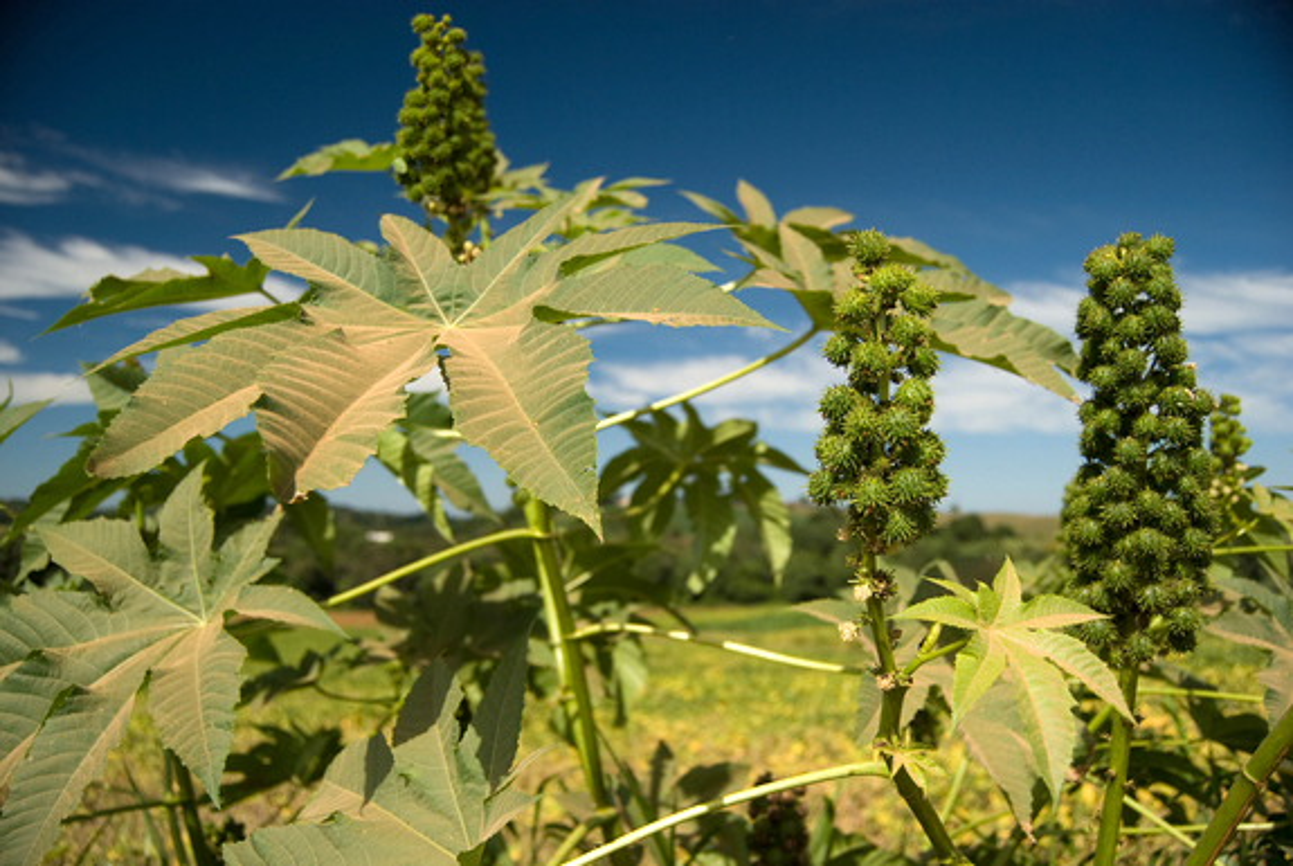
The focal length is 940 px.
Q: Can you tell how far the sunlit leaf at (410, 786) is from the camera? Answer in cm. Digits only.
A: 54.1
